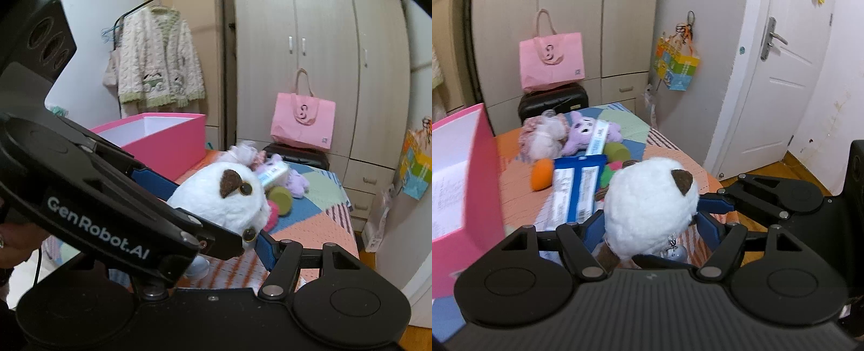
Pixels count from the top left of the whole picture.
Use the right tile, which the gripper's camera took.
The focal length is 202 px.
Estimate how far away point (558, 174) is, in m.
0.259
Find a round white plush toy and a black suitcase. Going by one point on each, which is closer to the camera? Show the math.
Round white plush toy: at (648, 205), depth ≈ 13.1 cm
Black suitcase: at (553, 102), depth ≈ 81.1 cm
Comparison: 13.1 < 81.1
Answer: round white plush toy
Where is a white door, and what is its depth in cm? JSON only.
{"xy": [769, 89], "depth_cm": 86.7}
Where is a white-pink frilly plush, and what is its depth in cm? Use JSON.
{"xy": [540, 134], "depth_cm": 28.7}
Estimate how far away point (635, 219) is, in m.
0.128
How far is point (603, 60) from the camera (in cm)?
103.0
